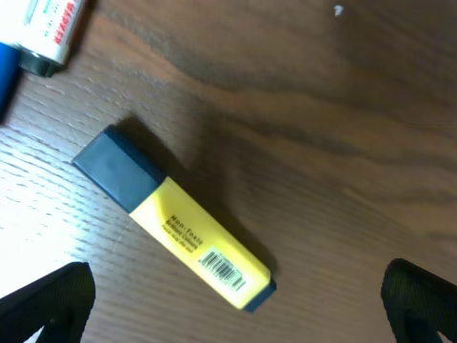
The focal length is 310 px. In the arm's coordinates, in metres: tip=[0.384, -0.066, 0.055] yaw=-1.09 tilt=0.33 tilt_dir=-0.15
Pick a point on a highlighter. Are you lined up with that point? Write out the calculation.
Highlighter: pixel (157, 204)
Where the gripper would land: (212, 226)
Gap right in the image ≈ -0.024 m
Gap up in the image ≈ 0.012 m
Image right, in the arm's axes = (cos(yaw), sin(yaw)) = (cos(-1.09), sin(-1.09)) = (0.462, -0.887)
Image up, in the arm's axes = (-sin(yaw), cos(yaw)) = (0.887, 0.462)
Move = gap right · image right + gap up · image up = -0.024 · (0.462, -0.887) + 0.012 · (0.887, 0.462) = (0.000, 0.027) m
New position = tip + move = (0.384, -0.066) + (0.000, 0.027) = (0.384, -0.039) m
Length of the move = √(0.000² + 0.027²) = 0.027 m
Lined up (within 0.02 m)? 0.027 ≥ 0.02, so no
